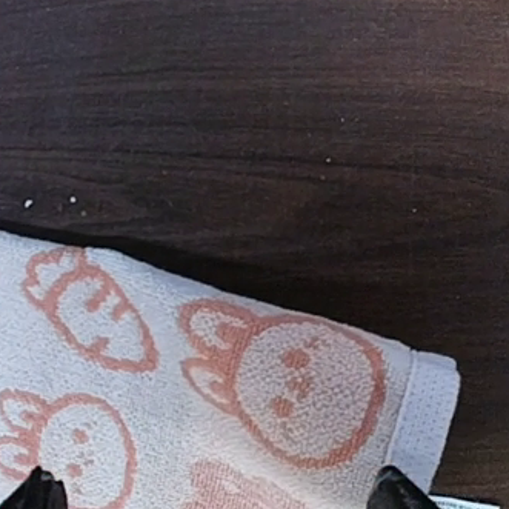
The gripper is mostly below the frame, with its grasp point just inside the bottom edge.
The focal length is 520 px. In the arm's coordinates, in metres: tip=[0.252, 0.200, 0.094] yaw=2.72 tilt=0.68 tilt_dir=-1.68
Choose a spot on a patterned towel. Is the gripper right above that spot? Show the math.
Patterned towel: pixel (217, 429)
Spot straight below the gripper: (261, 440)
Offset right in the picture ≈ -0.014 m
Offset up in the picture ≈ 0.002 m
Picture right, in the arm's axes = (cos(yaw), sin(yaw)) = (cos(2.72), sin(2.72)) = (-0.912, 0.409)
Picture up, in the arm's axes = (-sin(yaw), cos(yaw)) = (-0.409, -0.912)
Move = offset right × picture right + offset up × picture up = -0.014 × (-0.912, 0.409) + 0.002 × (-0.409, -0.912) = (0.012, -0.008) m
Goal = tip + move = (0.252, 0.200) + (0.012, -0.008) = (0.264, 0.192) m
Length of the move = √(0.012² + (-0.008)²) = 0.014 m
Lined up (within 0.02 m)? 0.014 < 0.02, so yes
